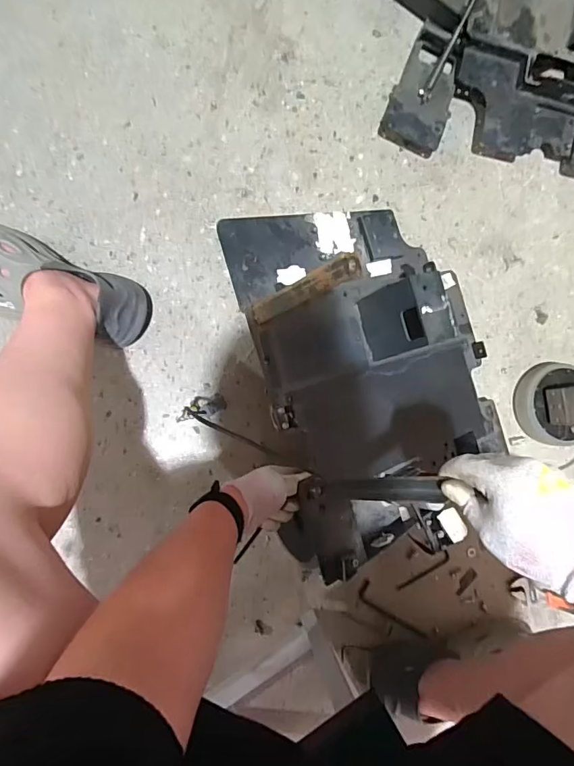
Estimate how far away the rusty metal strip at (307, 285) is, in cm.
47.5
